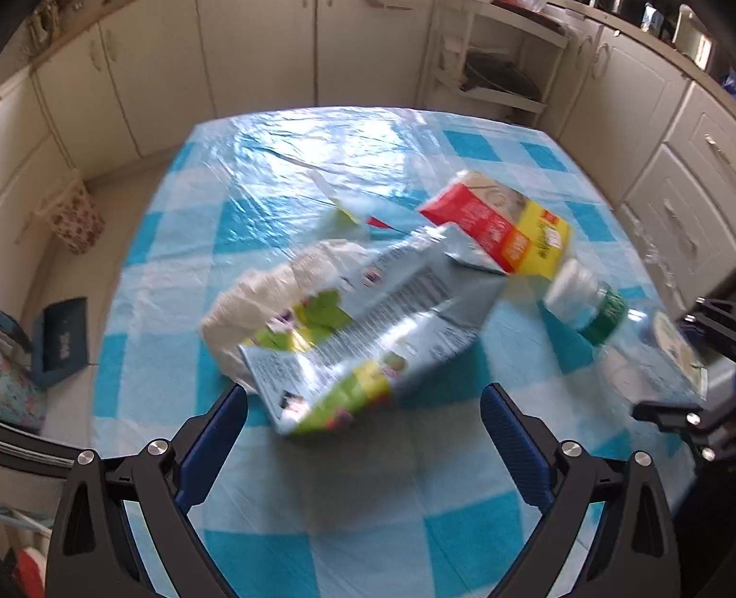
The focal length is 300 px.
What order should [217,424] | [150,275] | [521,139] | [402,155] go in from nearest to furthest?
[217,424]
[150,275]
[402,155]
[521,139]

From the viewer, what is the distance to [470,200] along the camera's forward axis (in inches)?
7.79

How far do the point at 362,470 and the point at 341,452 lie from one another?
13 mm

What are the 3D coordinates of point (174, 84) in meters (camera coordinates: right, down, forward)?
(-0.650, -0.735, 0.630)

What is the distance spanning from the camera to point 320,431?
0.323ft

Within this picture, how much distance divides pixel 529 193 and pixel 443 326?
8.39 inches

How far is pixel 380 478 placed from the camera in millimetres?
122

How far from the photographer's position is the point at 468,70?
27.02 inches

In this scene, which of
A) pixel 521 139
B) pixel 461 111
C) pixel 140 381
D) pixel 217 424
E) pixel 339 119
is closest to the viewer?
pixel 217 424

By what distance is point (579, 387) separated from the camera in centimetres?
15.2

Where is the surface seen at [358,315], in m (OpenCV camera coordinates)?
(-0.004, 0.007, 0.127)

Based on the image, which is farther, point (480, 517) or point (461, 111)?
point (461, 111)

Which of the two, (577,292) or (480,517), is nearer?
(480,517)

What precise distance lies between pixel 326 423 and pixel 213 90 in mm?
1097

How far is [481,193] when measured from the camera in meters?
0.21

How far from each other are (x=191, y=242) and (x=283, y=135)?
0.502 feet

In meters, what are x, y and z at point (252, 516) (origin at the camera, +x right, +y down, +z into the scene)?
(-0.054, 0.104, 0.104)

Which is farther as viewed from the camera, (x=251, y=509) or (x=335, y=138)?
(x=335, y=138)

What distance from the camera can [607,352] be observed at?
0.17 m

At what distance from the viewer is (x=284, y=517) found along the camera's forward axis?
0.349 feet

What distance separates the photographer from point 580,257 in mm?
213

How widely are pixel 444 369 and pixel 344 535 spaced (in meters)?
0.10
